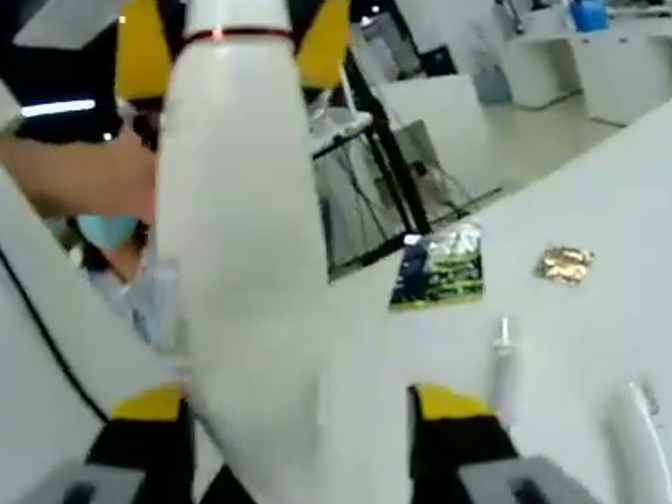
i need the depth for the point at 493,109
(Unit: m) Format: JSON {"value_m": 3.571}
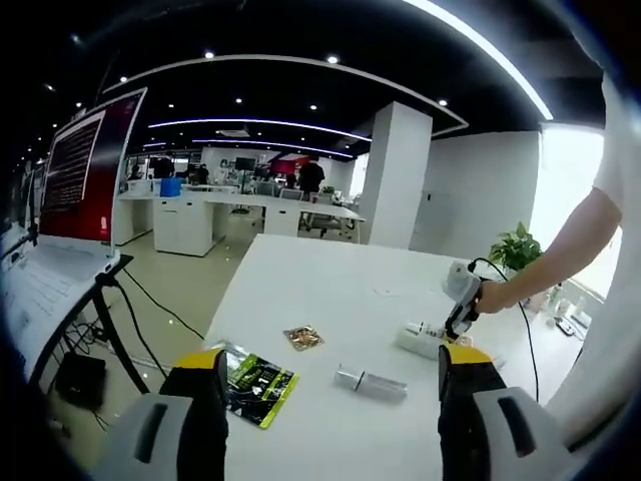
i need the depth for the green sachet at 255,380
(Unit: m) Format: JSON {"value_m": 0.275}
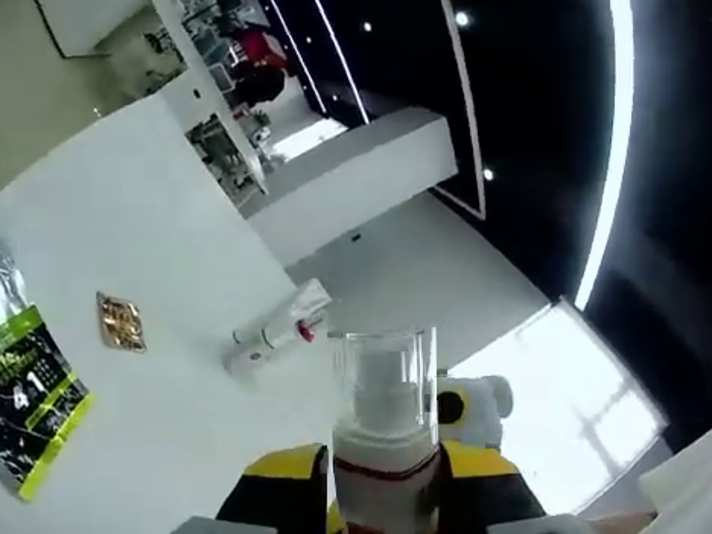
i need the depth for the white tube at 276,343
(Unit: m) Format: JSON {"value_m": 0.444}
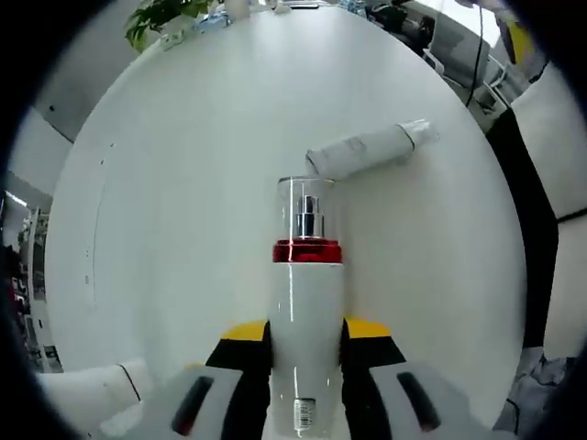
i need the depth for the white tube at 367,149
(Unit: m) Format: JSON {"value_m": 0.120}
